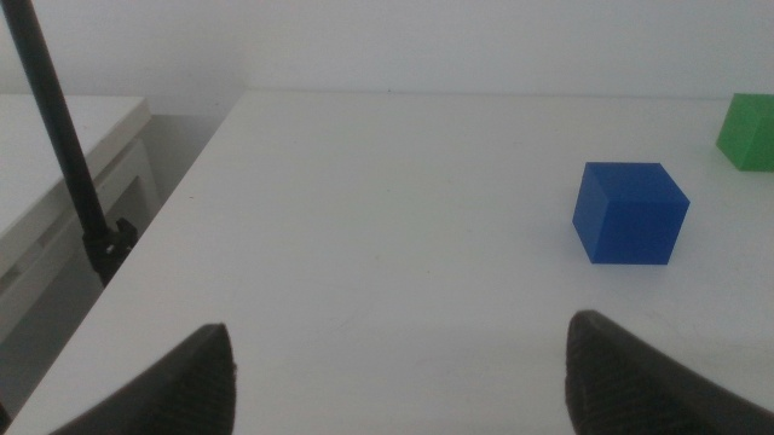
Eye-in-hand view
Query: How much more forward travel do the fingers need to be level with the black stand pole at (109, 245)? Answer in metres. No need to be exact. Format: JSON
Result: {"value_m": 0.32}
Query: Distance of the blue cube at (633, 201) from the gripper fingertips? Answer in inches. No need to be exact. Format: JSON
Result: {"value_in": 10}
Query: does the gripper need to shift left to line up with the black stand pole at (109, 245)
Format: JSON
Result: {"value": true}
